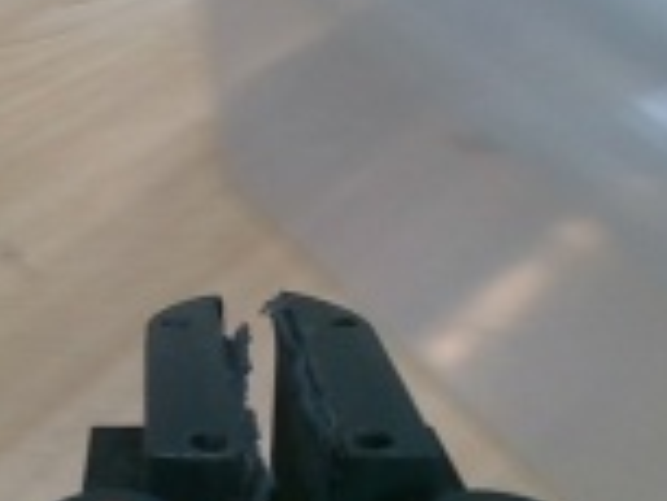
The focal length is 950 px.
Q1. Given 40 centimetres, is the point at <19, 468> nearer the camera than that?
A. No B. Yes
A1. B

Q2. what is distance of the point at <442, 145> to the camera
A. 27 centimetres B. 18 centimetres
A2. A

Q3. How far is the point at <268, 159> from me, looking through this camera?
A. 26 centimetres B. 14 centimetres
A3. A

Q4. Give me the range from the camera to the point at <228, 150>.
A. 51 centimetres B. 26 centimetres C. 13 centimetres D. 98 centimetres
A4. B

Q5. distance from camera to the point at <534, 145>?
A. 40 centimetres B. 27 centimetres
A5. B

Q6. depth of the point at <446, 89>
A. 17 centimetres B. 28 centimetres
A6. B

